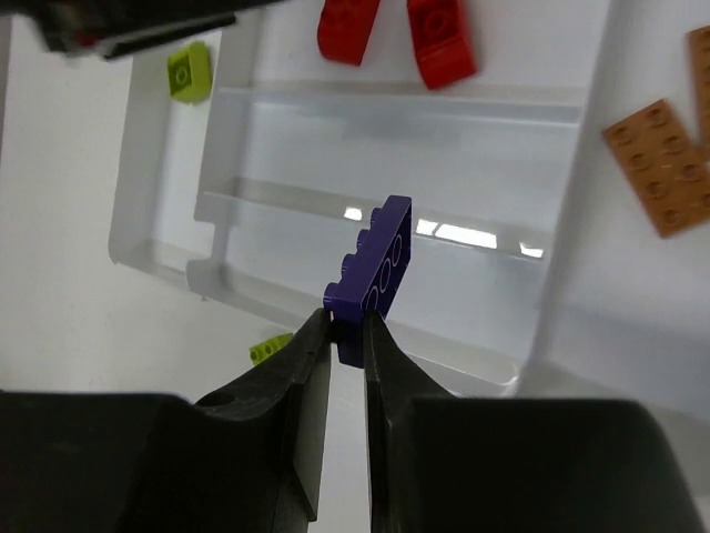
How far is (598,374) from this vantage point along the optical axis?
237mm

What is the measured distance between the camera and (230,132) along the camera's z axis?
13.83 inches

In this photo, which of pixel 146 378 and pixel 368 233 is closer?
pixel 368 233

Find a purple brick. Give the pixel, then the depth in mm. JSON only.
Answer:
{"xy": [377, 272], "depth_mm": 145}

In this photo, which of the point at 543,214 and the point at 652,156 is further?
the point at 543,214

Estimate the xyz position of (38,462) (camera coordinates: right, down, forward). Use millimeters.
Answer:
(-24, 14, 31)

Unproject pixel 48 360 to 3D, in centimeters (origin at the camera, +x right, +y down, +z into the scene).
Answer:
(-39.3, 12.0, 53.4)

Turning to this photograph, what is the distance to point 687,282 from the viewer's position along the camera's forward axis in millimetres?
217

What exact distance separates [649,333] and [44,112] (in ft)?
2.176

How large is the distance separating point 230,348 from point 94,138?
298 mm

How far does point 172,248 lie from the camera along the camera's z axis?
41.2cm

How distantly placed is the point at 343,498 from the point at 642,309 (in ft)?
0.791

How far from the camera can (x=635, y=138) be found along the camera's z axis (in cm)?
21.9

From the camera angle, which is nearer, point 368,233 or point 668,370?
point 368,233

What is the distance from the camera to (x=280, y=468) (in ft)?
0.208

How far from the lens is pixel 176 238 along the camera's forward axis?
0.409 m

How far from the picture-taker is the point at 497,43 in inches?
10.24

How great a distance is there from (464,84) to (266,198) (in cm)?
17.3
